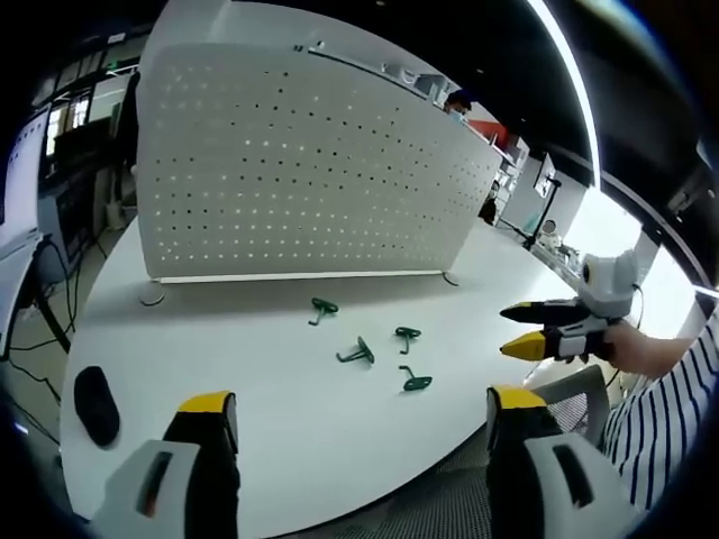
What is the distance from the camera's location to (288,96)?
9.05 inches

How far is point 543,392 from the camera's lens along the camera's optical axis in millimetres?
285

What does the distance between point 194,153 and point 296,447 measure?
37.5 cm

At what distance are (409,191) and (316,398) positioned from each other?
37.9 cm

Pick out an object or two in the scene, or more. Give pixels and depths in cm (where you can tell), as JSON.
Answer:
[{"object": "striped sleeve", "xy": [663, 404]}, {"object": "black mouse", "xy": [94, 404]}, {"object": "white perforated mounting plate", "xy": [303, 170], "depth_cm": 31.3}, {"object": "white table", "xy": [270, 438], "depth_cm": 19.6}]

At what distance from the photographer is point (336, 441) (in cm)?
21.7

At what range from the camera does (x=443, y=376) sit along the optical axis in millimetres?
338

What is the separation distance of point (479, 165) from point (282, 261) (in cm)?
47.3

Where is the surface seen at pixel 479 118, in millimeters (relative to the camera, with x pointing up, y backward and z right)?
(2921, -3117, 2127)

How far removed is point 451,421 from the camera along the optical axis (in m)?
0.272

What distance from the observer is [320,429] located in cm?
22.5

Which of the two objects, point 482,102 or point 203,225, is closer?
point 203,225

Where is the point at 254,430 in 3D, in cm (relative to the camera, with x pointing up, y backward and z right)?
(-15.9, -19.7, -11.3)

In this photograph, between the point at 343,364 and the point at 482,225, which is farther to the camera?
the point at 482,225

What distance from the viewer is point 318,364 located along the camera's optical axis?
297 mm

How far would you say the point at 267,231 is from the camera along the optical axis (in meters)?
0.349

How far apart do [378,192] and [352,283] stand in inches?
7.24

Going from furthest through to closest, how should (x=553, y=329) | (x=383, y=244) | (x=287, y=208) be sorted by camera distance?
(x=383, y=244) → (x=287, y=208) → (x=553, y=329)
